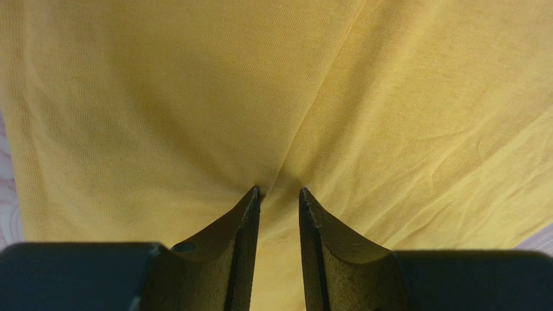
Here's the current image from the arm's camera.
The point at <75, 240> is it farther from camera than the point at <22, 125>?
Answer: yes
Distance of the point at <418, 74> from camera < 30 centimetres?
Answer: yes
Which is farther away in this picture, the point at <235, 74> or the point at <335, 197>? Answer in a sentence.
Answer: The point at <335, 197> is deeper.
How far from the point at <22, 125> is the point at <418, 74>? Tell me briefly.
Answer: 16.5 centimetres
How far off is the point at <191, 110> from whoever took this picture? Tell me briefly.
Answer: Somewhere near 11.9 centimetres.
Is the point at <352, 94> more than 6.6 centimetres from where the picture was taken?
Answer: yes
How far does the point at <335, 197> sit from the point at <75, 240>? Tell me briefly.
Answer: Around 15.0 centimetres, point to point.
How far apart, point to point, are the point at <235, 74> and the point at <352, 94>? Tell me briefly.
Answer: About 5.1 centimetres, straight-line.
